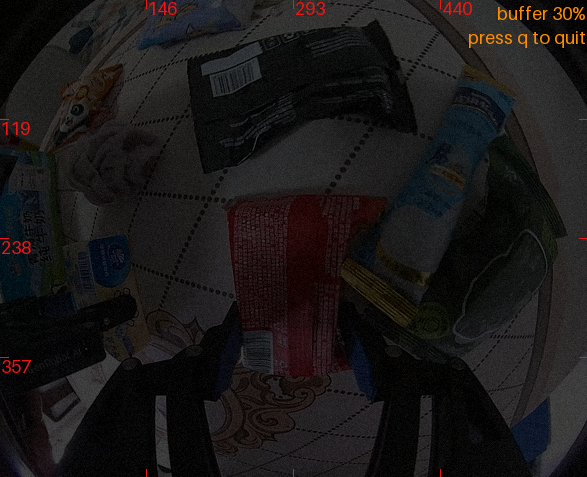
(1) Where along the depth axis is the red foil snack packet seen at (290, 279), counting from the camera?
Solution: 9.6 cm
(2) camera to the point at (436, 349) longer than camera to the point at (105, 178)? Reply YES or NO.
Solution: NO
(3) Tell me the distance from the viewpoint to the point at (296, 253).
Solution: 9.4 cm
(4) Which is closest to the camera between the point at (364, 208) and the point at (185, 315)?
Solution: The point at (364, 208)
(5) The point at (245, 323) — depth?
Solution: 10.1 cm
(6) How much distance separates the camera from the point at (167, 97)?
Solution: 10.0 cm
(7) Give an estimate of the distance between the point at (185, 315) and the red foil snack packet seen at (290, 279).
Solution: 7.0 cm
